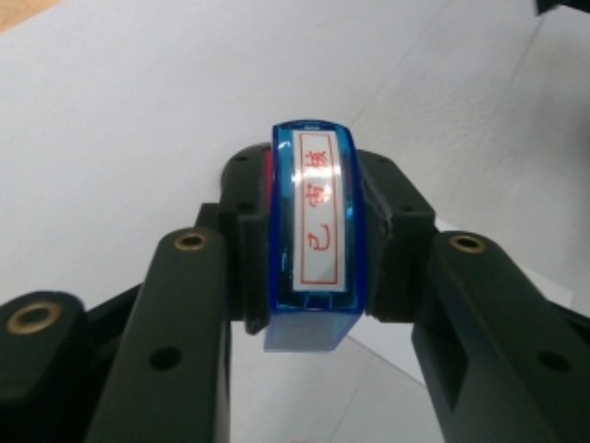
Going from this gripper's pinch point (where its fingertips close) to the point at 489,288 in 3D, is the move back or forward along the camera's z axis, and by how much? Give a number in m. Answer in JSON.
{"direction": "back", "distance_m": 0.040}

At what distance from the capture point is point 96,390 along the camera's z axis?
6.2cm

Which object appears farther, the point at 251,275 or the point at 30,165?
the point at 30,165

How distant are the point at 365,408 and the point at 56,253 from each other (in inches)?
7.76

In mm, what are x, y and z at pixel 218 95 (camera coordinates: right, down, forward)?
(-62, -101, 318)

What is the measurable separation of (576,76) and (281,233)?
40.6 cm

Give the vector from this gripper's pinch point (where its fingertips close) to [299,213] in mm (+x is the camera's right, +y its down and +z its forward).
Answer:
(0, 3, -9)

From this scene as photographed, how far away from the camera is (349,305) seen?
98 mm

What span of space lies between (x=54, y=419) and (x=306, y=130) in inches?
3.36

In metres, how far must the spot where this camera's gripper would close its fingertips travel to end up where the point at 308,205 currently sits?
0.009

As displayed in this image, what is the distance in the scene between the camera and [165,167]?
276 millimetres

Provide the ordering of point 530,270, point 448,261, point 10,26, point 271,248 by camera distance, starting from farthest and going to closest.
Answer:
point 10,26
point 530,270
point 271,248
point 448,261

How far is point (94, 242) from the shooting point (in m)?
0.24

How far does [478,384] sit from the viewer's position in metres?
0.06

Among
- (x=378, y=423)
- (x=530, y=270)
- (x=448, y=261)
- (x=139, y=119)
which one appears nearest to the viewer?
(x=448, y=261)

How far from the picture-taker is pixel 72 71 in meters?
0.32

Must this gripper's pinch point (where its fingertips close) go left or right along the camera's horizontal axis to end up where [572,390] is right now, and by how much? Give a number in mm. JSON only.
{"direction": "right", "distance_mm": 34}

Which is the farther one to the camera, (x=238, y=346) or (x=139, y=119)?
(x=139, y=119)

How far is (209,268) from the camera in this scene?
0.07m

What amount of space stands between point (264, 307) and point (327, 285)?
16mm

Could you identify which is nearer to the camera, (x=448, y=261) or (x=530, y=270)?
(x=448, y=261)

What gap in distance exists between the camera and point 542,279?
25.8 cm

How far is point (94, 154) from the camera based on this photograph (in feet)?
0.90

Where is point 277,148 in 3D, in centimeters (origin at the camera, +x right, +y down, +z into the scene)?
(-0.5, -1.9, 10.6)

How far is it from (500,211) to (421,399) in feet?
0.48

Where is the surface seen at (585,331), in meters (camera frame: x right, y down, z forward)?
(0.050, 0.019, 0.071)

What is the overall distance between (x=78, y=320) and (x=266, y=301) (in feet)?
0.14
